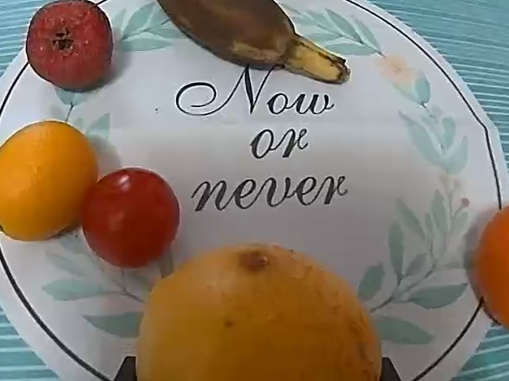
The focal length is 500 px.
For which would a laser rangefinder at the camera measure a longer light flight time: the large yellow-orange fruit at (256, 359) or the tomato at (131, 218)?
The tomato
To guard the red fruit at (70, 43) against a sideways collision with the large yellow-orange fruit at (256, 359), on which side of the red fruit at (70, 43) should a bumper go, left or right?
Right
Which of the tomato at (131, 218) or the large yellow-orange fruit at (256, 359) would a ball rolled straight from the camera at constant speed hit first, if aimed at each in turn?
The large yellow-orange fruit
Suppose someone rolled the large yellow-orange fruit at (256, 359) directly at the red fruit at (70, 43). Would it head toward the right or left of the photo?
Left
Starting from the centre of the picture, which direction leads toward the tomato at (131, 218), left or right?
Left
